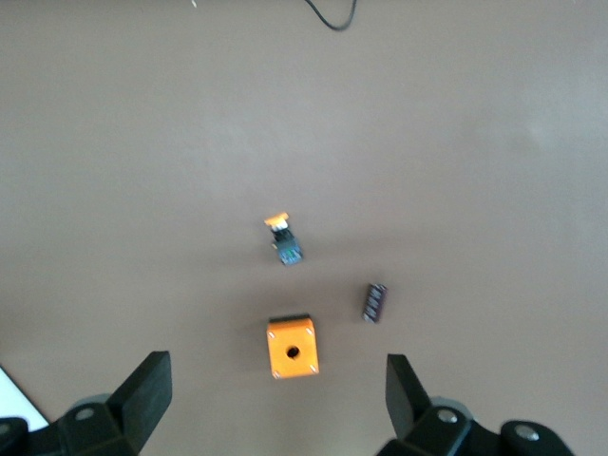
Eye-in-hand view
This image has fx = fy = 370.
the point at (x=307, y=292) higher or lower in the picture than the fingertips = higher
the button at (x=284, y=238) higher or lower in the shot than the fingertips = higher
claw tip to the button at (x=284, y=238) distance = 17.2 inches
